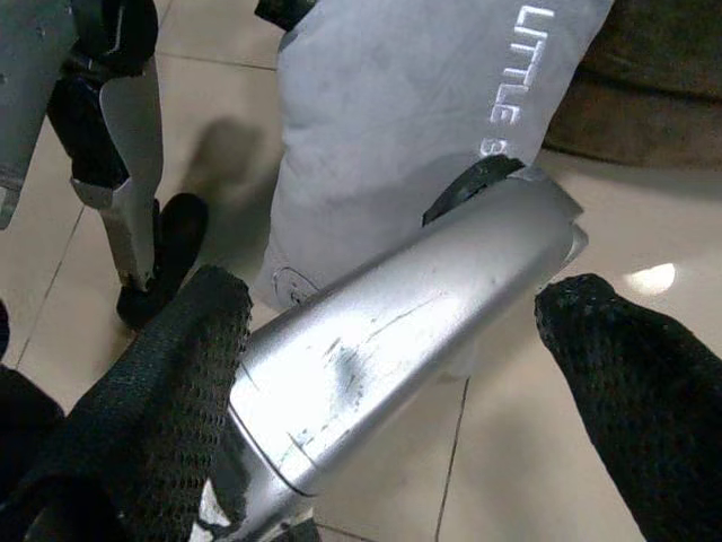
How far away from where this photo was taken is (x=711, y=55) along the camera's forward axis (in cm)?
33.8

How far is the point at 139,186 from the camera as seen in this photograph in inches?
18.39

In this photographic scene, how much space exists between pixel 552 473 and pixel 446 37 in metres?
0.462

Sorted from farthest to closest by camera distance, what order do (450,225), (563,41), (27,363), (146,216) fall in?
(27,363)
(146,216)
(563,41)
(450,225)

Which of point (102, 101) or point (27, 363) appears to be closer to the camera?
point (102, 101)

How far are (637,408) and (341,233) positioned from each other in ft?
1.148

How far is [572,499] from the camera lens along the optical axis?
19.51 inches

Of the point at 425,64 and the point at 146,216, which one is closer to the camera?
the point at 425,64

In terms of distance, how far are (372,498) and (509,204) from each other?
41.1 cm

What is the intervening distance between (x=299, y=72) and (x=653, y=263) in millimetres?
466

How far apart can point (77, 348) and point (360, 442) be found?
583 mm

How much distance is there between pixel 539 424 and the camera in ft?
1.687

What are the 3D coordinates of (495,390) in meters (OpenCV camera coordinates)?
(0.156, 0.146, 0.526)

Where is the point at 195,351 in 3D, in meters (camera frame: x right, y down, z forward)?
(-0.027, 0.014, 0.073)

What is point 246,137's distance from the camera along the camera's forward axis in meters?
0.668

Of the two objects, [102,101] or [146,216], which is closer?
[102,101]

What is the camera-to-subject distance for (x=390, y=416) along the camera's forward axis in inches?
7.15

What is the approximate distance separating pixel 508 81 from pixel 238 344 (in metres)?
0.283

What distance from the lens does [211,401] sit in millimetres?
79

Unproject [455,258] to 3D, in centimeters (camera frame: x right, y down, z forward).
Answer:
(4.4, -0.3, 21.2)

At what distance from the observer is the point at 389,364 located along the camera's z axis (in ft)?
0.603

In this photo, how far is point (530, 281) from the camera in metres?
0.226

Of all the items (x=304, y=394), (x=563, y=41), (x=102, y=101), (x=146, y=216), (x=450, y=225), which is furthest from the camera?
(x=146, y=216)
